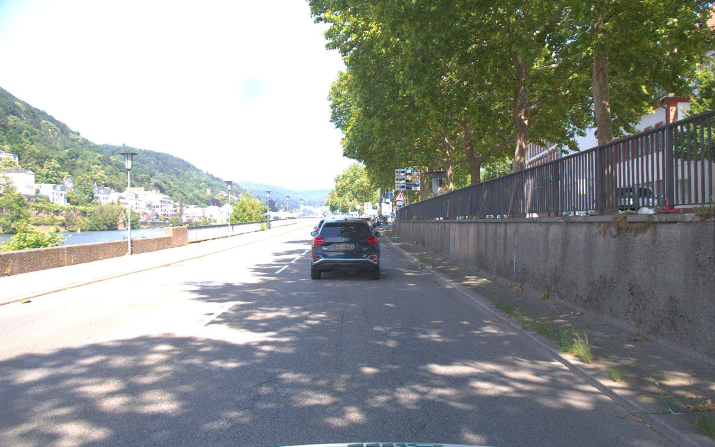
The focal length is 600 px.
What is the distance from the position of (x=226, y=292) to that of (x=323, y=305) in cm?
301

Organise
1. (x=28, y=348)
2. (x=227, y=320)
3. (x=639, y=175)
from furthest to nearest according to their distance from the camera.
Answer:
(x=227, y=320)
(x=639, y=175)
(x=28, y=348)

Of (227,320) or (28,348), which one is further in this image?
(227,320)

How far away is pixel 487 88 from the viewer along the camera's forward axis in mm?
24374

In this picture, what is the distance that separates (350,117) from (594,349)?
1634 inches

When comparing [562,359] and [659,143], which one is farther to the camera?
[659,143]

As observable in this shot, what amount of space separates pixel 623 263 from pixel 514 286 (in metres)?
4.96

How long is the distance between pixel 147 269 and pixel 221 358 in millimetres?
14057

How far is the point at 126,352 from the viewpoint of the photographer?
22.7ft

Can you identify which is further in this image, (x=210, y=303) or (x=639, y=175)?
(x=210, y=303)

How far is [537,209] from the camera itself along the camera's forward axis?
1226 centimetres

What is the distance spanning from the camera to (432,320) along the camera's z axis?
30.1 ft

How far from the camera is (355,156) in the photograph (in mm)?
45152

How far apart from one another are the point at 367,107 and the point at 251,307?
2418 centimetres

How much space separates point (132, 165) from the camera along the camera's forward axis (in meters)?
25.9

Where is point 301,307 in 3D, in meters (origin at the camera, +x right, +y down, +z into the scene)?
(-1.08, 1.46, 10.60)

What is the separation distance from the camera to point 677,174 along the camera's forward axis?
698 centimetres

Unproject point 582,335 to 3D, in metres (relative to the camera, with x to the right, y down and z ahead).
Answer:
(2.73, 1.37, 7.46)

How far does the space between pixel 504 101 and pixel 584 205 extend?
18916 mm

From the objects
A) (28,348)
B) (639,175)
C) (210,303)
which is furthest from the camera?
(210,303)

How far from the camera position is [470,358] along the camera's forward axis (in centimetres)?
671

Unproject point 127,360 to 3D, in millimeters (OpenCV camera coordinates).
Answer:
(-2558, 1444, 6513)

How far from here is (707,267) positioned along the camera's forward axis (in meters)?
6.09
